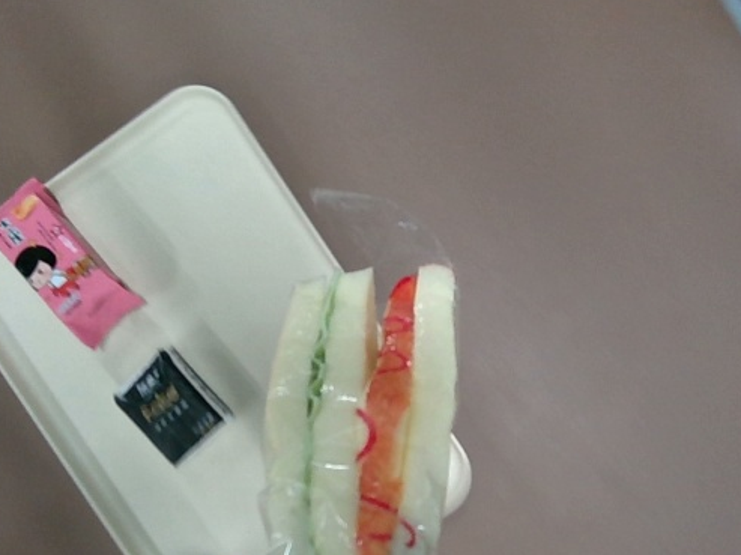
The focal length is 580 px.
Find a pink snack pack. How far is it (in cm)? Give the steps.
Location: (30, 229)
Edges: (6, 202), (115, 322)
Apparent size = sqrt((115 - 6)**2 + (322 - 202)**2) = 162 px
Actual size ~ 11.5 cm
Depth = focal length * actual size / apparent size = 580 * 11.5 / 162 = 41.2 cm
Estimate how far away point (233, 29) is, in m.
0.44
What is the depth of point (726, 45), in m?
0.43
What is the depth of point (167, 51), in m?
0.44
